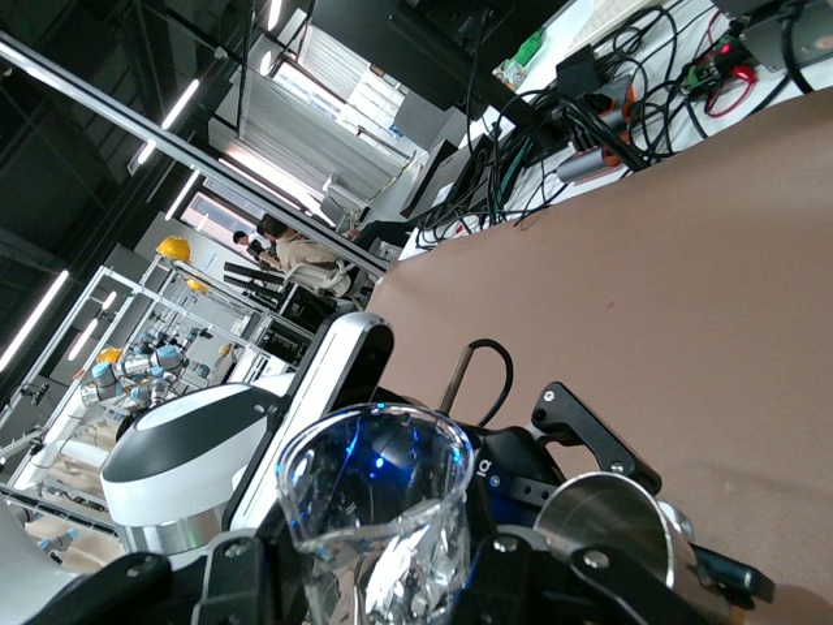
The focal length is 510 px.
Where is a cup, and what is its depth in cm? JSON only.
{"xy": [374, 478], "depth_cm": 15.0}
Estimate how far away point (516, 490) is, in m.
0.229
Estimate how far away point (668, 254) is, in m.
0.454
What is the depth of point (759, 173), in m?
0.406
